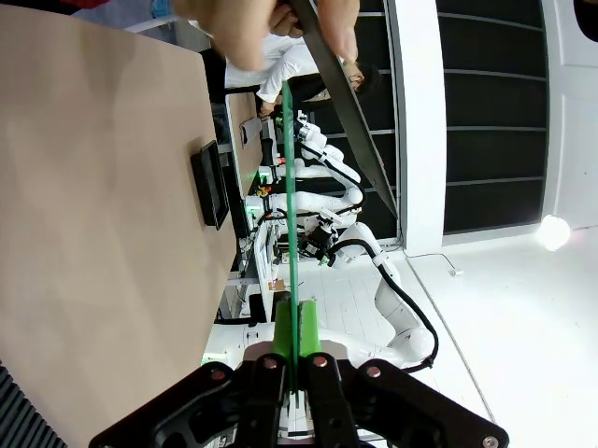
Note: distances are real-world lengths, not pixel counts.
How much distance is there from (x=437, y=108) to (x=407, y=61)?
0.79 metres

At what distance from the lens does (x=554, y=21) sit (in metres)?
3.43

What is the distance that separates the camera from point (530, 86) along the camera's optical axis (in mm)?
4172

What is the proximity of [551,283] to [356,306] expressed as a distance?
281.6 centimetres

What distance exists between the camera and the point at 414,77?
4.05 metres

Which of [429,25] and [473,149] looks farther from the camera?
[473,149]

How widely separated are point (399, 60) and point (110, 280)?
4.61 m

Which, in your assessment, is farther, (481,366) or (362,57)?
(362,57)

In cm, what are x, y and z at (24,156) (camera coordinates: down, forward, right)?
(-6.2, 21.5, -23.3)

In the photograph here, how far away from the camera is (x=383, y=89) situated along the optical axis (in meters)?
4.38

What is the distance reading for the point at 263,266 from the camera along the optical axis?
2.20m

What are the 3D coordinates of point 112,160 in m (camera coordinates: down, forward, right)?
(-0.086, 0.371, -0.231)

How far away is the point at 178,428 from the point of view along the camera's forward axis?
0.09m

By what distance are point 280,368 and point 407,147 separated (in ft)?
15.62

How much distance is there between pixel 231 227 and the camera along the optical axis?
3.277ft

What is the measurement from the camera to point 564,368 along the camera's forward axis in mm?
2470

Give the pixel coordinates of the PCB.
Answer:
[291, 215]
